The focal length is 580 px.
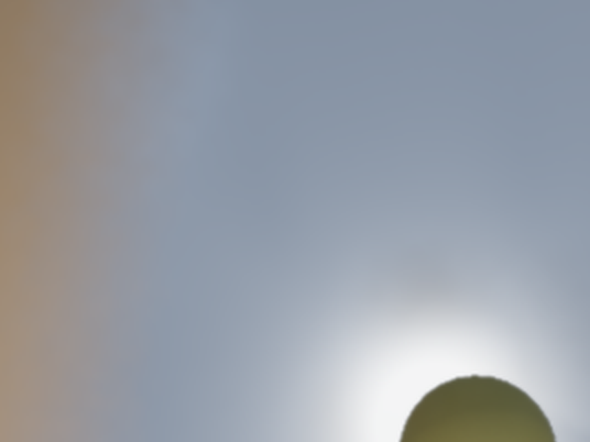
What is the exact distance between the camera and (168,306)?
0.190m

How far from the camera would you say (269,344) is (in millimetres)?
181

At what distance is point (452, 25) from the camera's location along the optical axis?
18.4 centimetres

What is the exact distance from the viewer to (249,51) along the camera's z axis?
0.645 ft

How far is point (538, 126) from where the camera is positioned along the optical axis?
173mm

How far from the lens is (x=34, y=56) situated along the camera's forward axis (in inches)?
8.31
